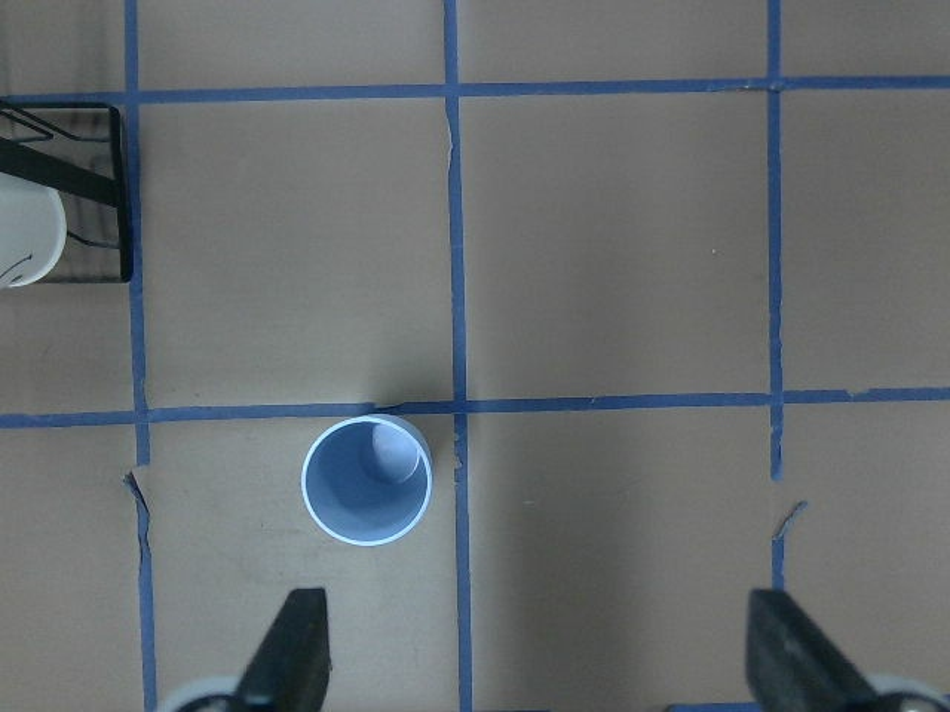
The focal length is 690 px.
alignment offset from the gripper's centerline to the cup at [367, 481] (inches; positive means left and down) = [+3.9, +2.9]
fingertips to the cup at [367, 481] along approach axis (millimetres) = 350
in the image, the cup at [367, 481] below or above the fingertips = above
